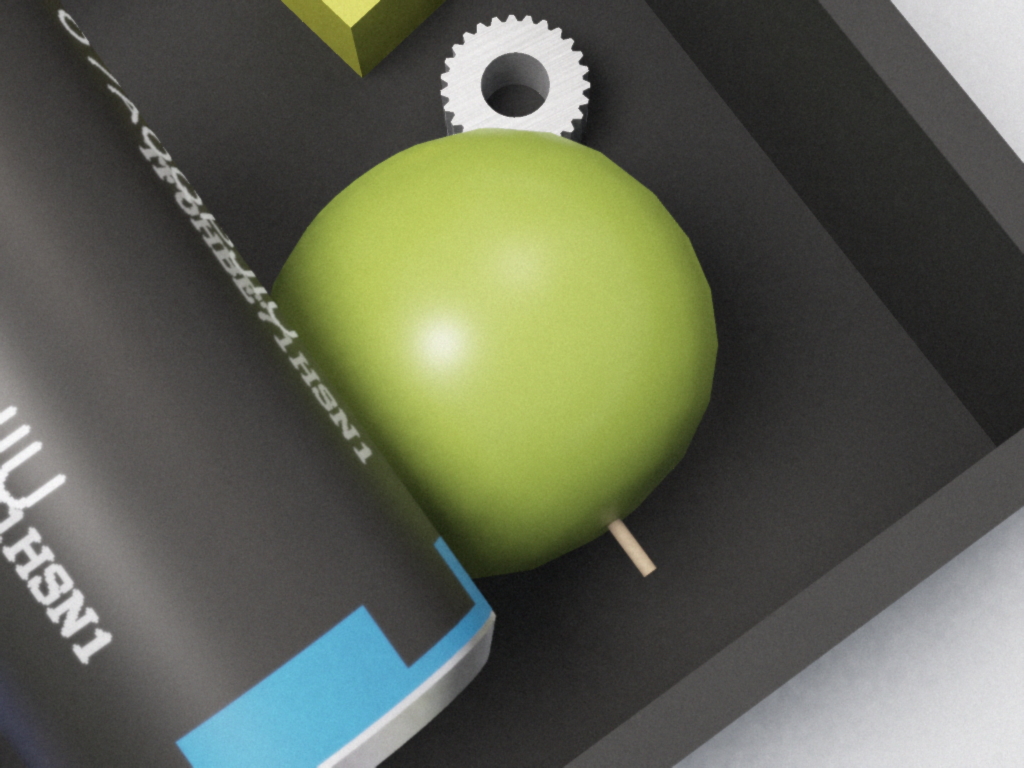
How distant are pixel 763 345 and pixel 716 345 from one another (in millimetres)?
48

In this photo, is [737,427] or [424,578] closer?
[424,578]

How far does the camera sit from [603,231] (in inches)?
11.69

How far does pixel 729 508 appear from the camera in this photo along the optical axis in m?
0.358

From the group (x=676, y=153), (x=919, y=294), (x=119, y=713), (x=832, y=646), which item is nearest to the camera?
(x=119, y=713)

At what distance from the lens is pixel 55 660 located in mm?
249

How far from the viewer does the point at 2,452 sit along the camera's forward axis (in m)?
0.245

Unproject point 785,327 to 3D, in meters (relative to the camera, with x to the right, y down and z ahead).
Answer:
(0.052, -0.011, 0.365)

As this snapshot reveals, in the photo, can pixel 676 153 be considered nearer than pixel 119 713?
No

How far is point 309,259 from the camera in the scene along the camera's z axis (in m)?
0.304

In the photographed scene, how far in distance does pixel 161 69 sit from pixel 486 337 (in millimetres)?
123

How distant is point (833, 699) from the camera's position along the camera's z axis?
353 mm

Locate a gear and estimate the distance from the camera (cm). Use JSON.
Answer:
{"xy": [520, 65], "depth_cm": 36.6}

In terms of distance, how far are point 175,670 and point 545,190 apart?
0.097 meters

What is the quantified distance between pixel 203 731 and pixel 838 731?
5.74 inches

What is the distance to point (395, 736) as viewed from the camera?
0.828ft

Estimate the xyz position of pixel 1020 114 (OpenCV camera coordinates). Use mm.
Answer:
(99, -52, 376)

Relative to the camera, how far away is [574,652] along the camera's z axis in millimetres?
352
